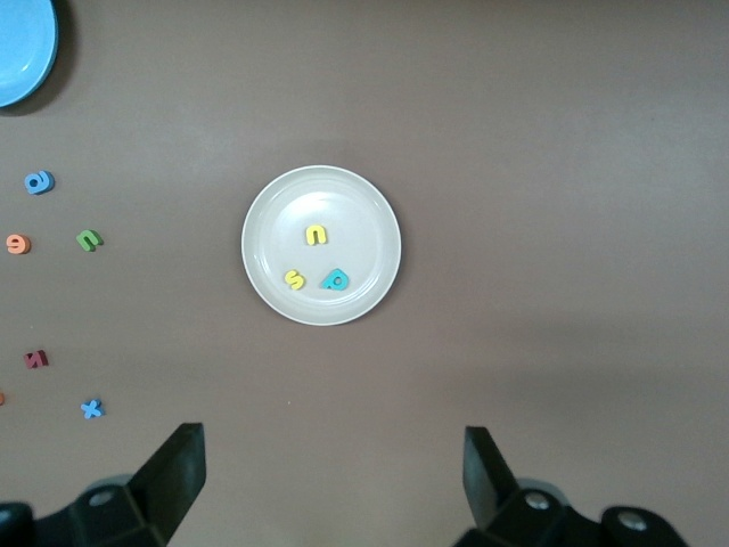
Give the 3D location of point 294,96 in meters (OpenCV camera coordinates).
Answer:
(-0.091, -0.222, 0.545)

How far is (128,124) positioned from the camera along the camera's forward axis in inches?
22.06

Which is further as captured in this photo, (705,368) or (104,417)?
(104,417)

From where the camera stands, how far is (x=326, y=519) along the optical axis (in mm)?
625

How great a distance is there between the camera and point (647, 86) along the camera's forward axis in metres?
0.52

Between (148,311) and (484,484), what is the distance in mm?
577

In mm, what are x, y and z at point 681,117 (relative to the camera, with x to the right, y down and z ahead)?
(380, -190, 527)

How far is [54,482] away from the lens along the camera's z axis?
63.8 centimetres

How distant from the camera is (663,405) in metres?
0.58

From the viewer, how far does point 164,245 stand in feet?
1.90

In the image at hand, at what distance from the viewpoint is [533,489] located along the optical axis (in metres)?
0.11

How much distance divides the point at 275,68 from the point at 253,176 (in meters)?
0.13

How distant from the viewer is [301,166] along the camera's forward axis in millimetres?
546

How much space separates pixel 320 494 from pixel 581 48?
671 millimetres

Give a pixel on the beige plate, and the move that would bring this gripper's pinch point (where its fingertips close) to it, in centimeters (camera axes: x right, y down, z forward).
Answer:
(353, 217), offset (-0.7, -13.3, 39.3)

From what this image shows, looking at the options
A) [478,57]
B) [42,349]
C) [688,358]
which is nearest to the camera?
[478,57]

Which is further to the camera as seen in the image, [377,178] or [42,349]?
[42,349]

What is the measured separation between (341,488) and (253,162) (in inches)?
18.08
